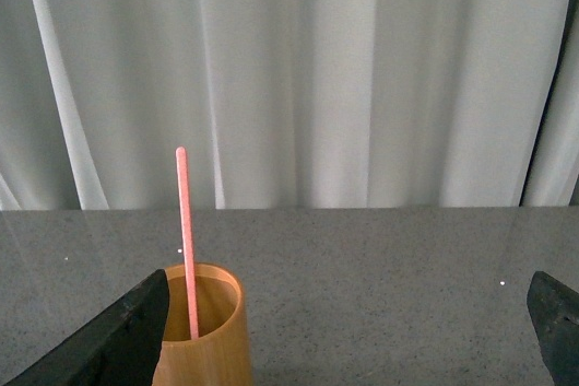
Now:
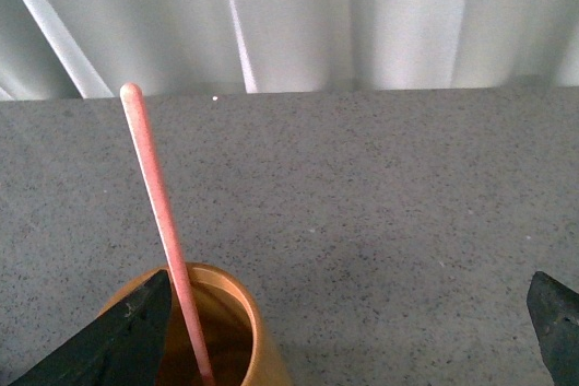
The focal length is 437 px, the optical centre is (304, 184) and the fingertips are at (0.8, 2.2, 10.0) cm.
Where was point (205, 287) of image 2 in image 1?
[203, 280]
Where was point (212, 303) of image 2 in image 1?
[202, 297]
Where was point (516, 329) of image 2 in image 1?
[416, 351]
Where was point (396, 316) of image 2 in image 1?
[330, 347]
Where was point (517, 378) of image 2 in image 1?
[418, 381]
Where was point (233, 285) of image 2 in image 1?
[225, 273]
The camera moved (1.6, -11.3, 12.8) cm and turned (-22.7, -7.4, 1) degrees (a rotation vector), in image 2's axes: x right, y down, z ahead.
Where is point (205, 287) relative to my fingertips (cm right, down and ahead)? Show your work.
Same point in image 1: (203, 280)
Lens distortion: small
Corrected for the turn = (203, 280) rotated by (22.7, 7.4, -1) degrees = (262, 105)
Shift in y = 105 − 287 = -182 px
Pixels from centre = 105 − 184 = -79 px
Depth = (focal length × move down − pixels from centre × move ahead) ÷ shift = (437 × (-11.3) − (-79) × 12.8) ÷ (-182) = (-4938.1 − (-1011.2)) ÷ (-182) = -3926.9 ÷ (-182) = 21.6 cm
Right of the camera = (x − centre x) × depth ÷ focal length = (205 − 304) × 21.6 ÷ 437 = -4.9 cm
Down from the camera = (y − centre y) × depth ÷ focal length = (287 − 184) × 21.6 ÷ 437 = 5.1 cm
Offset = (right, down, depth) − fingertips = (-4.9, 5.1, 21.6) − (0.8, 2.2, 10.0) = (-5.7, 2.9, 11.6) cm
Between the fingers? no
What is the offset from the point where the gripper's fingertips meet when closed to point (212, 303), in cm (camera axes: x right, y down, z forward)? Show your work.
Same point in image 1: (202, 297)
Lens distortion: small
Corrected for the turn = (202, 297) rotated by (22.7, 7.4, -1) degrees = (263, 121)
Shift in y = 121 − 303 = -182 px
Pixels from centre = 121 − 184 = -63 px
Depth = (focal length × move down − pixels from centre × move ahead) ÷ shift = (437 × (-11.3) − (-63) × 12.8) ÷ (-182) = (-4938.1 − (-806.4)) ÷ (-182) = -4131.7 ÷ (-182) = 22.7 cm
Right of the camera = (x − centre x) × depth ÷ focal length = (212 − 304) × 22.7 ÷ 437 = -4.8 cm
Down from the camera = (y − centre y) × depth ÷ focal length = (303 − 184) × 22.7 ÷ 437 = 6.2 cm
Offset = (right, down, depth) − fingertips = (-4.8, 6.2, 22.7) − (0.8, 2.2, 10.0) = (-5.6, 4.0, 12.7) cm
Between the fingers? no
